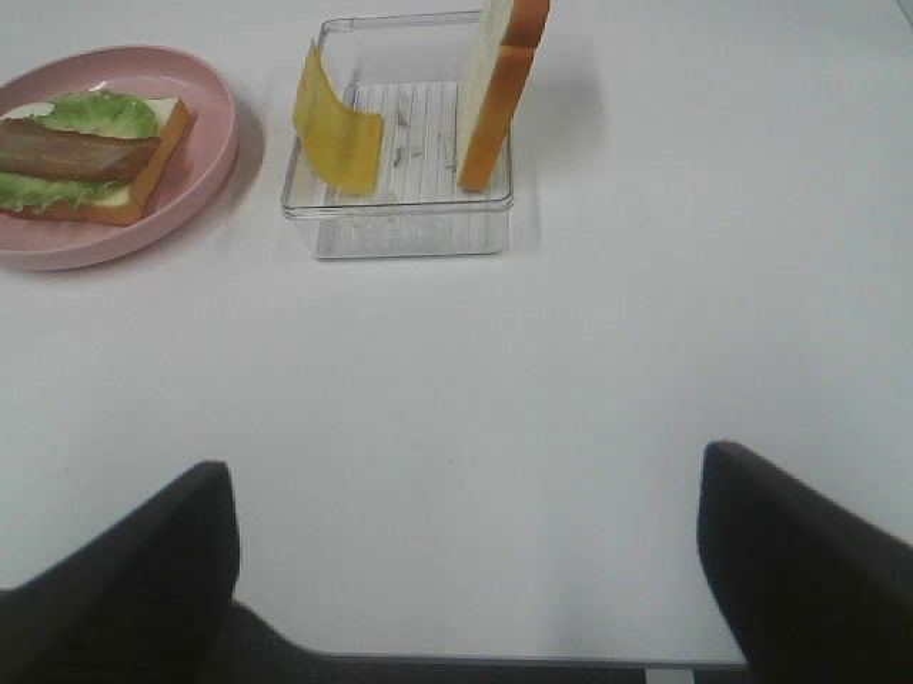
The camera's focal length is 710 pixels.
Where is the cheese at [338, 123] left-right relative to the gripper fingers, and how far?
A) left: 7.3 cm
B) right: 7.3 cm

A

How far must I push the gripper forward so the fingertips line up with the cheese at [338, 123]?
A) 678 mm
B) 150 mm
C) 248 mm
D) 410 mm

D

